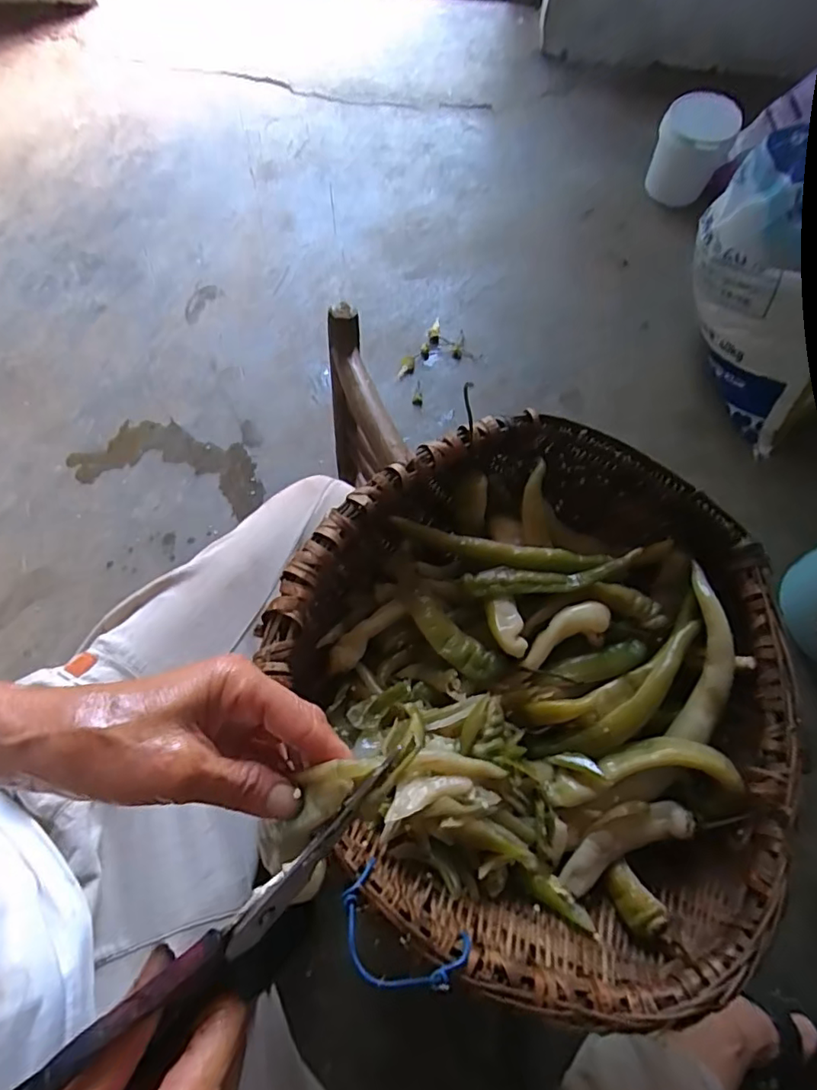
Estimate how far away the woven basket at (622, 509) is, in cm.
39.7
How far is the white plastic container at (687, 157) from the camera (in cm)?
110.4
